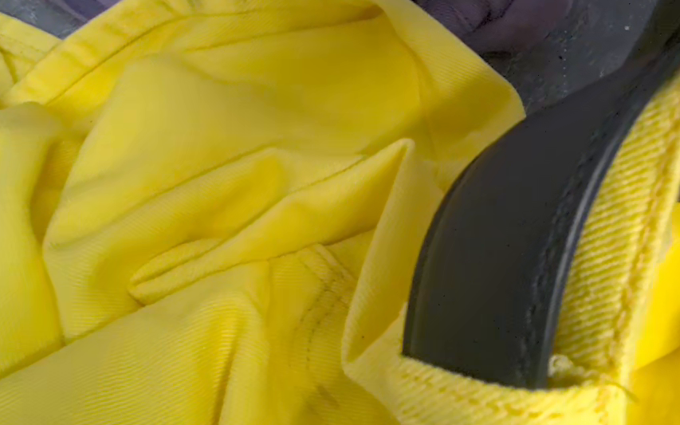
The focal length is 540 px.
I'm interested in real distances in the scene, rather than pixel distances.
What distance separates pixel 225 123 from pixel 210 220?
0.039 meters

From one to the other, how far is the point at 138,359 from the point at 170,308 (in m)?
0.018

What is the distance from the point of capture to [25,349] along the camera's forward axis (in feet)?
0.660

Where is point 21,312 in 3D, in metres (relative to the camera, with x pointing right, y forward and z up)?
(-0.102, 0.201, -0.033)

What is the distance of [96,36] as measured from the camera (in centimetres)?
27.8

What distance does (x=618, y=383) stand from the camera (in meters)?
0.068

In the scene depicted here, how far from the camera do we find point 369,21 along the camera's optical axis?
0.236 m

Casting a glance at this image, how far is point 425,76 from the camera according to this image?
226 millimetres

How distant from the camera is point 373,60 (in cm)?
23.6

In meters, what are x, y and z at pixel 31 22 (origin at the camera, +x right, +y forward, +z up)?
(-0.160, 0.349, 0.093)

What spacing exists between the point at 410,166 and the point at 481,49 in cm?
11.1

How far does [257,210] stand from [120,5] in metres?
0.116

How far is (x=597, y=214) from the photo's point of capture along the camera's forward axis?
0.246 ft

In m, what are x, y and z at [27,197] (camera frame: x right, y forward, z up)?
(-0.107, 0.222, 0.003)

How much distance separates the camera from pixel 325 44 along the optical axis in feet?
0.792

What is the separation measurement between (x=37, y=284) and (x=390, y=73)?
0.148 meters

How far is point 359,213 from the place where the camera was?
200mm
